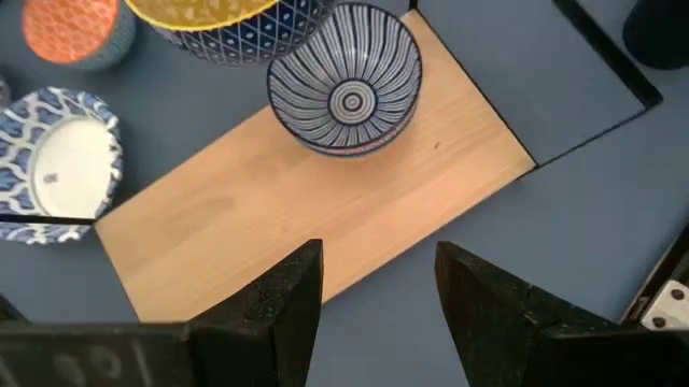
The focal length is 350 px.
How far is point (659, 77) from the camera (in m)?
0.357
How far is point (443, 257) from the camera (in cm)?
9.6
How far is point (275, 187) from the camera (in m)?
0.352
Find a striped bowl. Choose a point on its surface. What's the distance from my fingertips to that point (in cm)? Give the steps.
Where the fingertips would meet: pixel (382, 254), depth ≈ 10.9 cm
Striped bowl: pixel (346, 82), depth ≈ 31.5 cm
Ahead = object depth - fingertip depth = 31.5 - 10.9 = 20.6 cm
Right of the fingertips ≈ -1.3 cm
Down from the fingertips ≈ -12.0 cm
Straight-line distance = √(ahead² + right² + down²) = √(20.6² + (-1.3)² + (-12.0)²) = 23.9 cm
